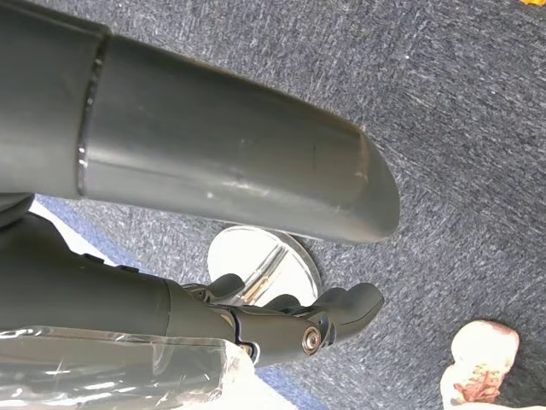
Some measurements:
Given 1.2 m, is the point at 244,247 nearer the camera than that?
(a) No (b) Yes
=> (b)
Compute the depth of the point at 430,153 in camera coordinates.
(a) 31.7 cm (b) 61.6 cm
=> (b)
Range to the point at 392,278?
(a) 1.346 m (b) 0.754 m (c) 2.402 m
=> (b)
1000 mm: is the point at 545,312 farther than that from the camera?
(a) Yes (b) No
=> (b)
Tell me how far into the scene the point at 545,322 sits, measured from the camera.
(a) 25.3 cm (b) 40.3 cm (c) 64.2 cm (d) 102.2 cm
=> (c)
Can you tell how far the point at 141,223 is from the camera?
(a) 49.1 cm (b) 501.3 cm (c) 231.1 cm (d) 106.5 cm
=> (d)
